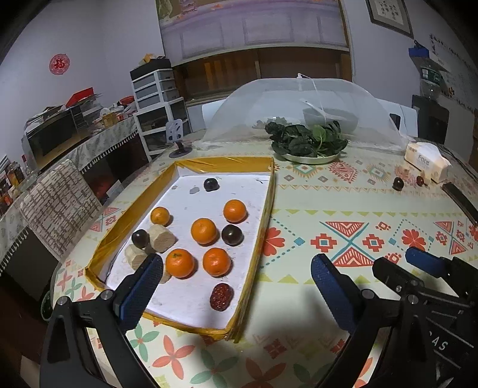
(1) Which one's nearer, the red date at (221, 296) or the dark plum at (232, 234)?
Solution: The red date is the nearer one.
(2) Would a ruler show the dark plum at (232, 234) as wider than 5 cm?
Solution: no
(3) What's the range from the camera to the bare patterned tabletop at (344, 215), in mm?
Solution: The depth is 257 mm.
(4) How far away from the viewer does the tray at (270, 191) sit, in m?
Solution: 0.278 m from the camera.
